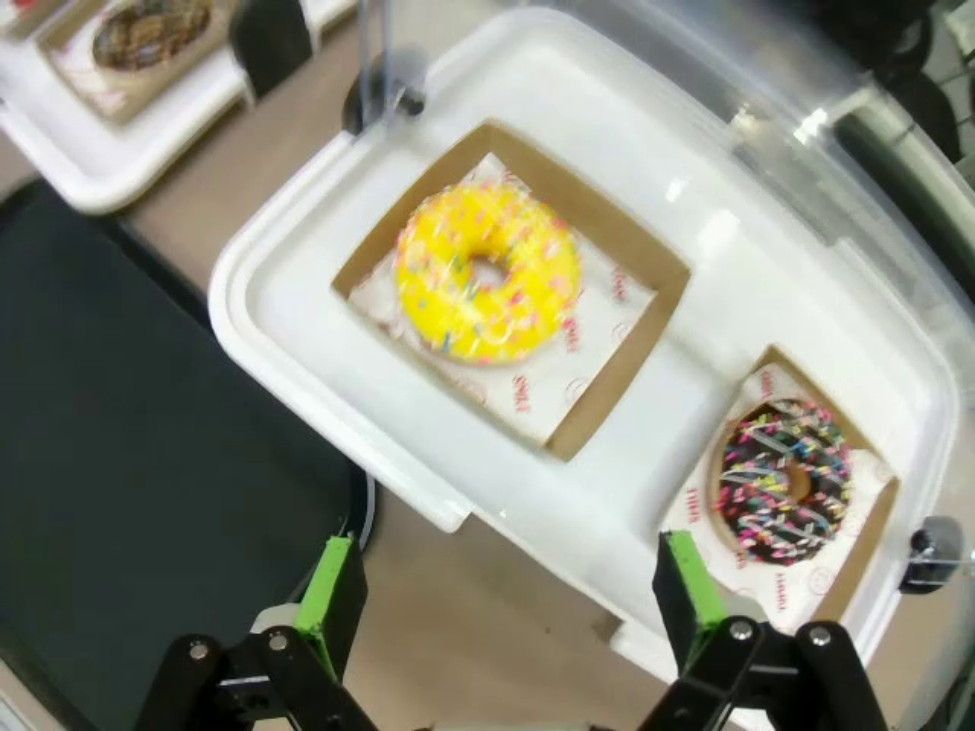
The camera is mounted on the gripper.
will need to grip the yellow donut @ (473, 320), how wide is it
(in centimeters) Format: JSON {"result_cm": 9.0}
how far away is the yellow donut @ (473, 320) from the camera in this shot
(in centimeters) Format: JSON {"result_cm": 25.4}
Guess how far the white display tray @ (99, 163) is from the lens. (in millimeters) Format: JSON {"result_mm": 269}
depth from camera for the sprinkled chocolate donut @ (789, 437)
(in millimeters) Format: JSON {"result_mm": 262}
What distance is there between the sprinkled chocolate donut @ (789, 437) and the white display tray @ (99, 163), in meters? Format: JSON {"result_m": 0.440}
